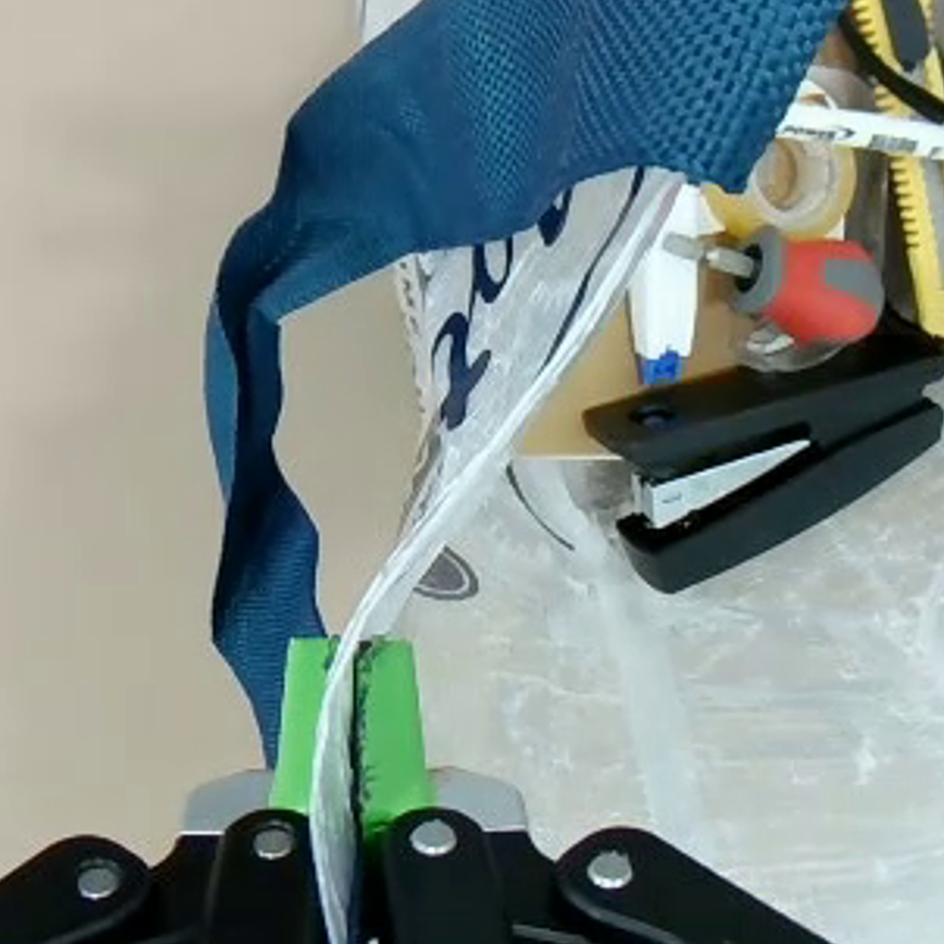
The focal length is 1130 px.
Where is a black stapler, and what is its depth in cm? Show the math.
Location: (739, 457)
Edges: (758, 368), (810, 526)
Size in pixels = √((810 - 758)² + (526 - 368)²) = 166 px
True size ≈ 5.0 cm
Distance from the camera = focal length × true size / size in pixels = 1130 × 5.0 / 166 = 34.0 cm
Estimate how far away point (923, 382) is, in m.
0.33
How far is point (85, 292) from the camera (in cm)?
36.3
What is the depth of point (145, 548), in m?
0.38
